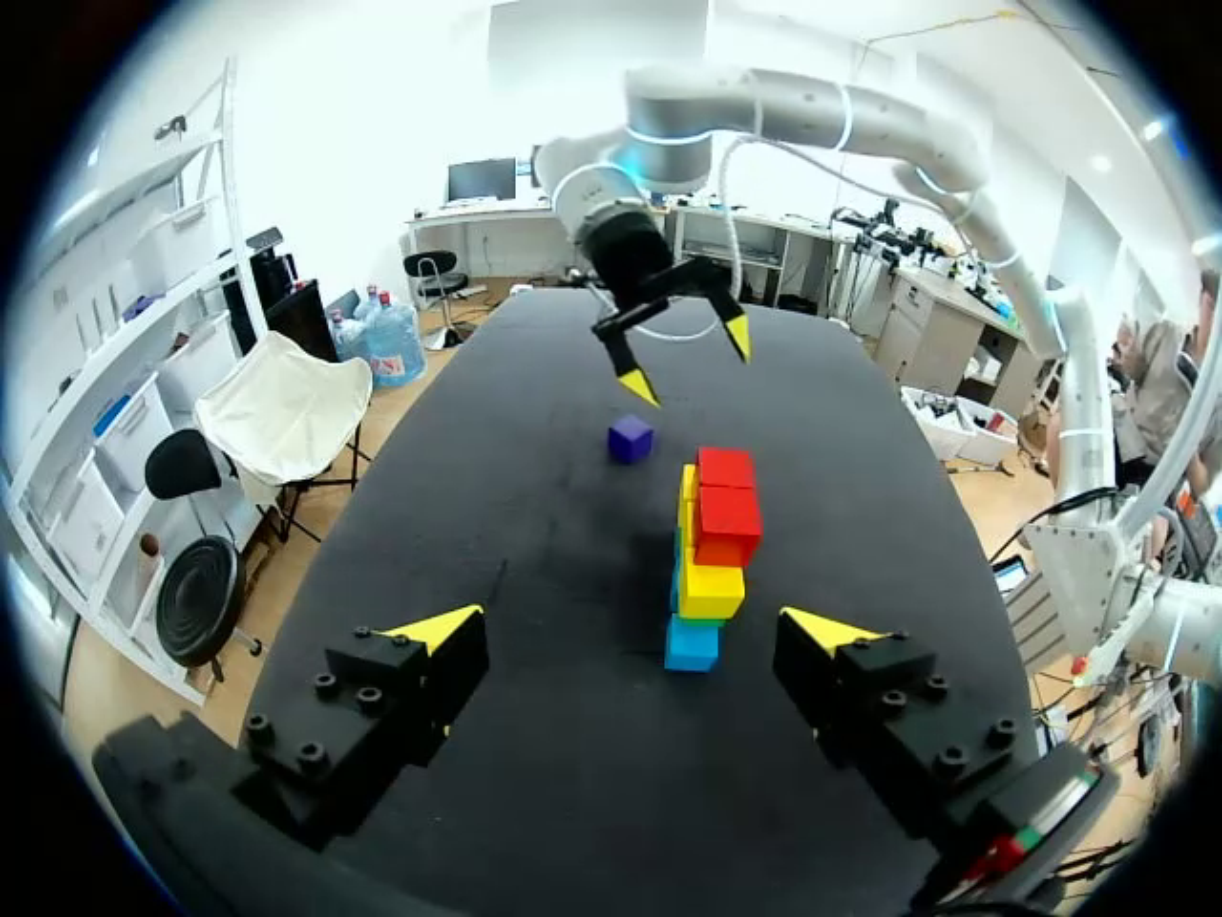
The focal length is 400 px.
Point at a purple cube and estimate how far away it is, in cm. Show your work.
Location: (631, 436)
Edges: (631, 415), (631, 465)
Apparent span = 465 - 415 = 50 px
Real span ≈ 4.9 cm
Distance = focal length * real span / apparent span = 400 * 4.9 / 50 = 39.2 cm
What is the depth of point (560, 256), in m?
2.999
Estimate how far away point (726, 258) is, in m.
2.412
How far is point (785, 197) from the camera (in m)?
2.275
